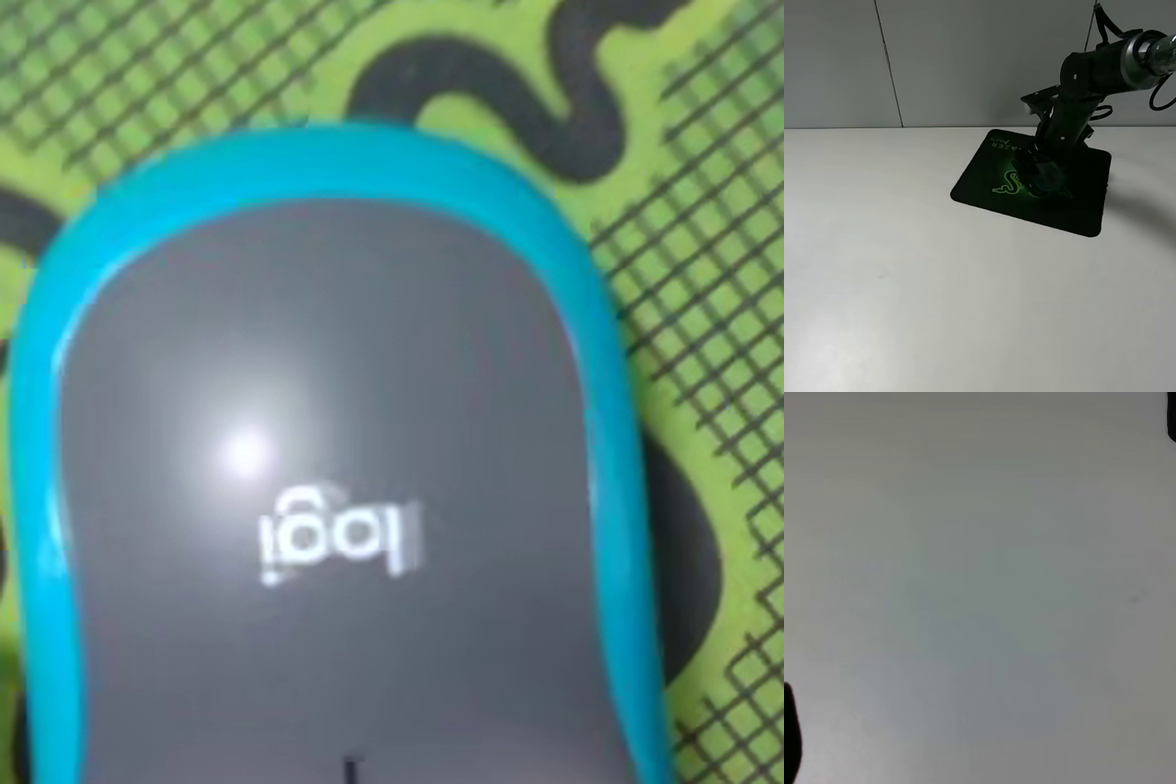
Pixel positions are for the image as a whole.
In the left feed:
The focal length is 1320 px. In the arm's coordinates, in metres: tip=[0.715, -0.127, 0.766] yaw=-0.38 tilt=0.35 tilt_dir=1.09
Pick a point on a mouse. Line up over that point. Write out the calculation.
Mouse: pixel (342, 532)
Going straight down, the gripper lands at: (356, 723)
Offset right in the picture ≈ -0.002 m
Offset up in the picture ≈ 0.019 m
Picture right, in the arm's axes = (cos(yaw), sin(yaw)) = (cos(-0.38), sin(-0.38)) = (0.929, -0.371)
Picture up, in the arm's axes = (-sin(yaw), cos(yaw)) = (0.371, 0.929)
Move = offset right × picture right + offset up × picture up = -0.002 × (0.929, -0.371) + 0.019 × (0.371, 0.929) = (0.005, 0.018) m
Goal = tip + move = (0.715, -0.127) + (0.005, 0.018) = (0.720, -0.109) m
Length of the move = √(0.005² + 0.018²) = 0.019 m
Lined up to begin with (within 0.02 m)? 0.019 < 0.02, so yes
